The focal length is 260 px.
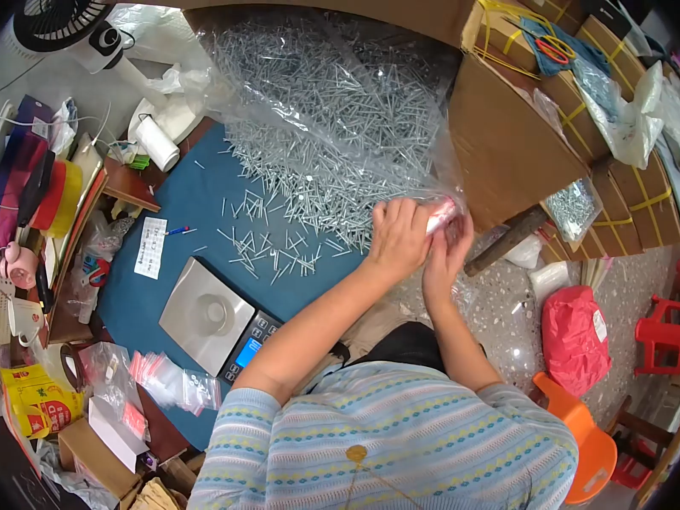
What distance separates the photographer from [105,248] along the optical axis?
41.6 cm

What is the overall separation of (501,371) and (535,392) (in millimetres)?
228

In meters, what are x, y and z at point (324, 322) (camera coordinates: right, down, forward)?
(-0.019, 0.083, 0.316)

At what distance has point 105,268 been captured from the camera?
0.44 metres

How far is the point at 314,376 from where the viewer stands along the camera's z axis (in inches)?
16.31

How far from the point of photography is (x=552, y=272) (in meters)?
0.82

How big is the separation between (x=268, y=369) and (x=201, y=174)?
39.9 centimetres

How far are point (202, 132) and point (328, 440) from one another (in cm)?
59.7

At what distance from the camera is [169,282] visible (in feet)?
1.48

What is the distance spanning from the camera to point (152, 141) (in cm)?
42.1

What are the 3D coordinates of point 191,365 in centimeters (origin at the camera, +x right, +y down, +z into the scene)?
(-29.1, 21.9, 42.1)

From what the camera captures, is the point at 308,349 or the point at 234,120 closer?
the point at 308,349

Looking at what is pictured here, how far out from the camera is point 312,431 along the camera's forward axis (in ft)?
0.69

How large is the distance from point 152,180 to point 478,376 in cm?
76.4

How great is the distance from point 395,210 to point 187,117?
493mm

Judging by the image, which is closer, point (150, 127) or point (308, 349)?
point (308, 349)

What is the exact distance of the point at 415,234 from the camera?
324mm

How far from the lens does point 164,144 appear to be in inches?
17.17

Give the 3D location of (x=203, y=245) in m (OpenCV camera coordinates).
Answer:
(-0.257, -0.017, 0.446)

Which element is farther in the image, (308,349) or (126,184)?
(126,184)

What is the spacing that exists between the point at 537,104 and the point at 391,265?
1.724ft
